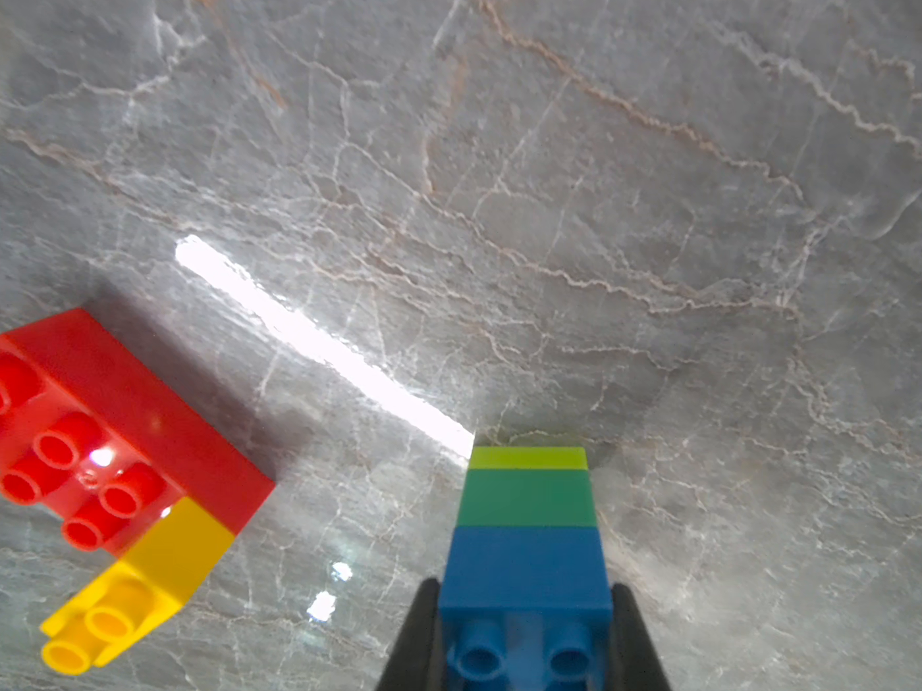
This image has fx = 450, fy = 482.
alignment offset from the gripper's centerline to the yellow brick @ x=151, y=578 (cm) ... left by 7.9; up by 0.6
the lime brick @ x=529, y=458 vertical displacement from TCP boresight, wrist camera (cm) ... up by 1.3
Euclidean distance to the red brick @ x=84, y=420 from fingertips (cm) ... 10.7
the lime brick @ x=529, y=458 lateral displacement from the fingertips (cm) ... right by 0.2
fingertip plane to the lime brick @ x=529, y=458 (cm) ... 3.2
Up or down in image to aim the gripper at the dark-green brick @ x=525, y=499 ... up
the blue brick @ x=525, y=564 distance (gripper tips) (cm) ... 1.4
